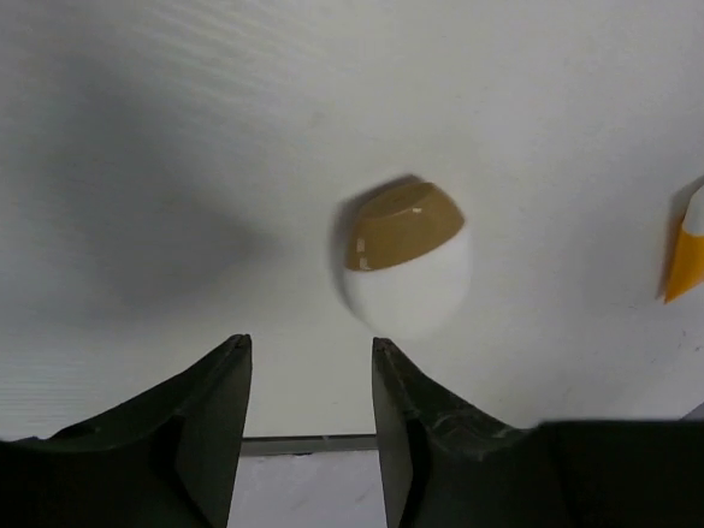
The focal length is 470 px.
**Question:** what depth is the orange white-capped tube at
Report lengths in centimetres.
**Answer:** 31.0 cm

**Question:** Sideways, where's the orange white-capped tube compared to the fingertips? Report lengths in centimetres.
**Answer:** 24.9 cm to the right

